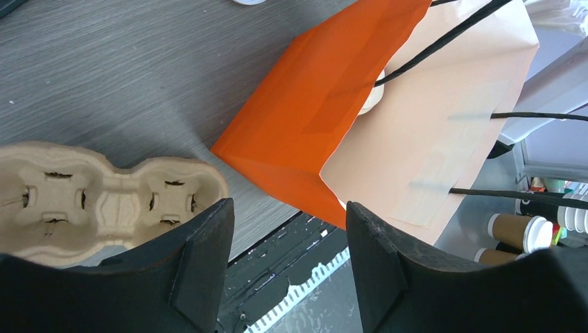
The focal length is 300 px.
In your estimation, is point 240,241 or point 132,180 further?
point 240,241

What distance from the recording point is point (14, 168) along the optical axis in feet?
0.827

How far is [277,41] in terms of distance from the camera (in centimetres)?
41.9

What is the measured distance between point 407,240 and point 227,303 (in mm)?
397

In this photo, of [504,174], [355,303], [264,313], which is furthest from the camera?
[504,174]

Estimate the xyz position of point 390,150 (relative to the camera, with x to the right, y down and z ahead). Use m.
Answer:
(0.103, -0.020, 0.322)

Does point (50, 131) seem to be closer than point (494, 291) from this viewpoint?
No

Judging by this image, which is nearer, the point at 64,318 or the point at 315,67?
the point at 64,318

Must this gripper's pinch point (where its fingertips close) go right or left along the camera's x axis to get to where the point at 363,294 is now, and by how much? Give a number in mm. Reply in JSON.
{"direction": "right", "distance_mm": 28}

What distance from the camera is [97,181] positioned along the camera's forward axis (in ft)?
0.934

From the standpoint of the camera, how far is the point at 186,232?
0.097 m

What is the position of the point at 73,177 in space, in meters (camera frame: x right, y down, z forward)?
(-0.219, 0.009, 0.295)

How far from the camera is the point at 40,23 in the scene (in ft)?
0.975

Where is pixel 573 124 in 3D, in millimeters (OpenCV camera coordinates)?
(631, -99, 668)

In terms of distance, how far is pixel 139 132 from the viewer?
35.0 cm

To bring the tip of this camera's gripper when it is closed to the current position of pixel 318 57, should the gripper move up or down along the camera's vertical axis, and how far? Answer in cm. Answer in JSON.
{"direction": "up", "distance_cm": 12.1}

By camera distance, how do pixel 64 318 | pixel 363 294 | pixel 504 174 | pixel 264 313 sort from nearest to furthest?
pixel 64 318 < pixel 363 294 < pixel 264 313 < pixel 504 174

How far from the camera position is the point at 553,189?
0.809m

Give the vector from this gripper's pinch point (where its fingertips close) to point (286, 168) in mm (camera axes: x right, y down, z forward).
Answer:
(-3, -18, 49)

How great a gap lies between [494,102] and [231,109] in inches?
11.61

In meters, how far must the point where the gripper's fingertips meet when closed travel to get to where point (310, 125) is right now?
0.074

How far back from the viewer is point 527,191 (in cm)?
79.1

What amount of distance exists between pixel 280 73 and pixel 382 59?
0.192 m

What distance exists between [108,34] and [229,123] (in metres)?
0.164

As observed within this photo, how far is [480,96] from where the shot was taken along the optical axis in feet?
0.897

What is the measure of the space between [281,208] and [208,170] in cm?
16.3

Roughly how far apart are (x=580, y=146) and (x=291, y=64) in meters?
0.741
